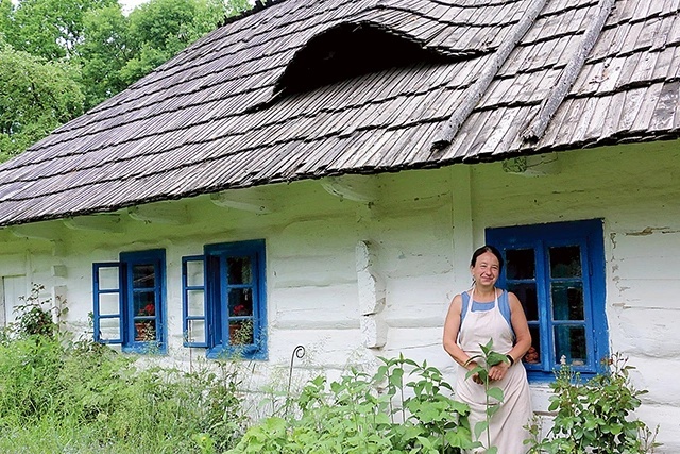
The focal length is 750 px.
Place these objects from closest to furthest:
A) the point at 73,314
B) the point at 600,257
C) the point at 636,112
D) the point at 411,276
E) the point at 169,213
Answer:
the point at 636,112, the point at 600,257, the point at 411,276, the point at 169,213, the point at 73,314

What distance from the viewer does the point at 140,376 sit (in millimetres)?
6004

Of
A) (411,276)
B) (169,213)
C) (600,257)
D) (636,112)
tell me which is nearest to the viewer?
(636,112)

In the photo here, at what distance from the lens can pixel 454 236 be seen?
492cm

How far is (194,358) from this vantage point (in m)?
6.64

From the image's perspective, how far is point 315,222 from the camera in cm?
578

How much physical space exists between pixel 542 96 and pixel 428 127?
693mm

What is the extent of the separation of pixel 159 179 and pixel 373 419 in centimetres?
273

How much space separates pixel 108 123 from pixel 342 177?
441cm

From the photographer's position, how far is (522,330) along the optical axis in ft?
14.4

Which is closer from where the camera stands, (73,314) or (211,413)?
(211,413)

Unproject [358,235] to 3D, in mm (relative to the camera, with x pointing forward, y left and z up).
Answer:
(5453, -136, -62)

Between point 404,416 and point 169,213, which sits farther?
point 169,213

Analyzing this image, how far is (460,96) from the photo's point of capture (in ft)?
15.2

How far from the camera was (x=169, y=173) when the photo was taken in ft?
19.4

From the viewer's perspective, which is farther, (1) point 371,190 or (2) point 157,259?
(2) point 157,259

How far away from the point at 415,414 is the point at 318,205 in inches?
77.9

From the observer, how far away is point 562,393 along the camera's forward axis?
4.04 m

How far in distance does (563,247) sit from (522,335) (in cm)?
60

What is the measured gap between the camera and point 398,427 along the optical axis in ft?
14.3

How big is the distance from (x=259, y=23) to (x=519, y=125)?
5741mm

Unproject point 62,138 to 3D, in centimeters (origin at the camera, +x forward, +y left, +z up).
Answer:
(882, 328, 104)

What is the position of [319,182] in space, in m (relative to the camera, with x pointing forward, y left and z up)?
(5.36, 0.15, 0.32)
